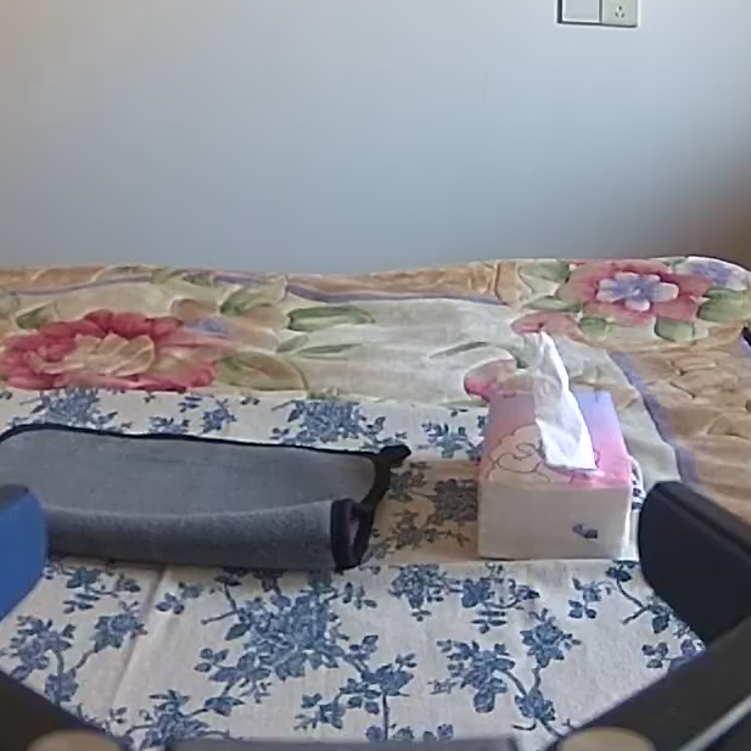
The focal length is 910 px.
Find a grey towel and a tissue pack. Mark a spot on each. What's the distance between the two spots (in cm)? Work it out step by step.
Grey towel: pixel (228, 521), depth: about 48.4 cm
Tissue pack: pixel (532, 510), depth: about 49.4 cm
Offset in the image plane: about 17.1 cm
Depth offset = 49.4 - 48.4 = 1.0 cm
Total distance = sqrt(offset in the image plane^2 + depth offset^2) = sqrt(17.1^2 + 1.0^2) = 17.1 cm
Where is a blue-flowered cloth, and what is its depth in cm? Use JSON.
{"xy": [431, 642], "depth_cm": 42.7}
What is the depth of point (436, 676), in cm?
39.8
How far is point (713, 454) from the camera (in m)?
0.678
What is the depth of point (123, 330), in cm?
100.2
